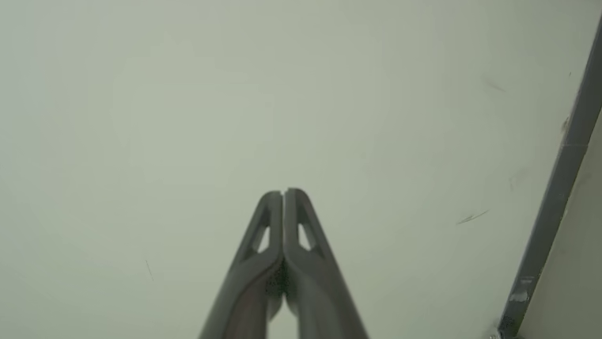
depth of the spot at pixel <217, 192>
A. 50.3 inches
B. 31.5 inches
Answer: B
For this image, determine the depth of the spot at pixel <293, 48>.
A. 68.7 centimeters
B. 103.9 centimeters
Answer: A
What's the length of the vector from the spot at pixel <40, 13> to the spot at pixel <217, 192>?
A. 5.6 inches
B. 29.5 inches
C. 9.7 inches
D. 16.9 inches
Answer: D
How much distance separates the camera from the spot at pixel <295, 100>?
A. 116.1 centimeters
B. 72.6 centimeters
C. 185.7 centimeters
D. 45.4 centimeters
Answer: B
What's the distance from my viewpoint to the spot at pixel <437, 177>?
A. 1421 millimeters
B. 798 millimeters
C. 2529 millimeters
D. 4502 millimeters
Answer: B
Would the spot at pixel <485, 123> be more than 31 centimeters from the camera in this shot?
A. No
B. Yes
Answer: B
